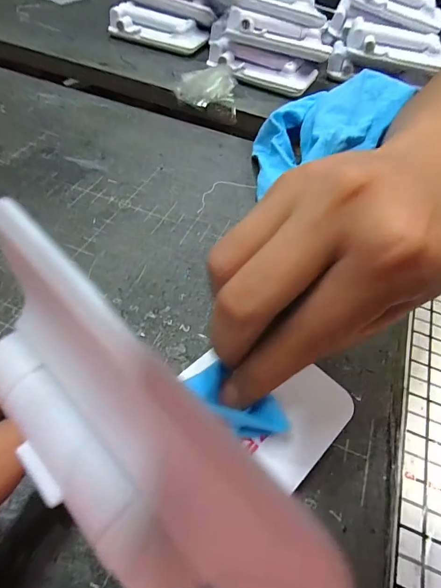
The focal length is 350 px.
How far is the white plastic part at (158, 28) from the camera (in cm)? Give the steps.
Edges: (109, 16), (207, 42)
True size: about 11.5 cm
Size in the image = sqrt((207 - 109)^2 + (42 - 16)^2) = 101 px
Distance = focal length * true size / size in the image = 350 * 11.5 / 101 = 39.9 cm
